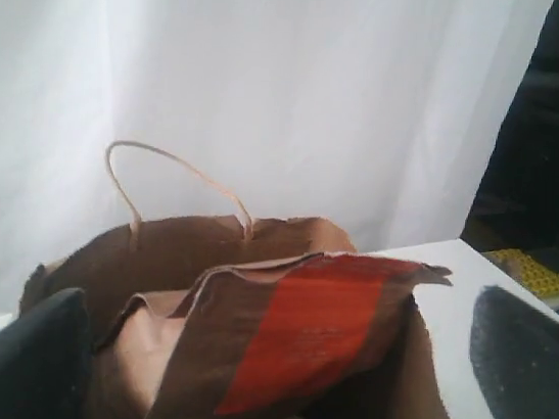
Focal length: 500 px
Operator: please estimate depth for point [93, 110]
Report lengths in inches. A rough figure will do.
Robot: The depth is 21 inches.
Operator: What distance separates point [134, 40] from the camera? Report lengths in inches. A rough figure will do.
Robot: The depth is 20 inches.
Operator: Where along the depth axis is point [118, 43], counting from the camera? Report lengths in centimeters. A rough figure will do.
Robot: Looks like 51 centimeters.
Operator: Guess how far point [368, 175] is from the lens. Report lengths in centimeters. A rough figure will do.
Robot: That's 73 centimeters.
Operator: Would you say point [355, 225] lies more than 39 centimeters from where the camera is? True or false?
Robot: True
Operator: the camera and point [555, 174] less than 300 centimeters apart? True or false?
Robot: True
